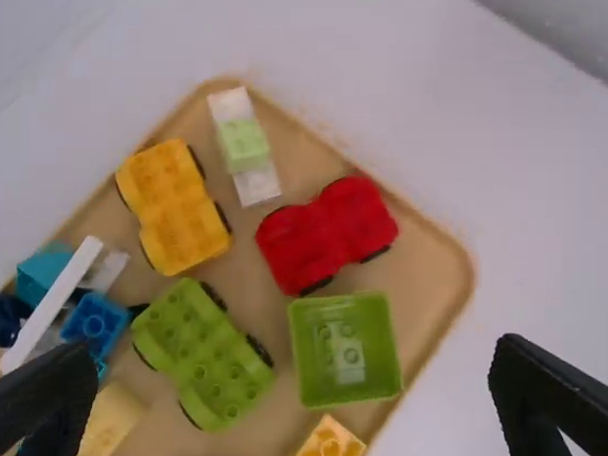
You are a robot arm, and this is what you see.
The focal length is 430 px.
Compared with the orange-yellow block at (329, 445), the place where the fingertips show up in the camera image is higher.
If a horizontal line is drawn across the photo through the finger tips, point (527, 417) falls below it.
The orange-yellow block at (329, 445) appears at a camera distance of 27.2 centimetres.
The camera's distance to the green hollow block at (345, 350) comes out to 27.9 centimetres.
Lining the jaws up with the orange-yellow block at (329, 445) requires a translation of 2.3 centimetres right and 18.5 centimetres down.
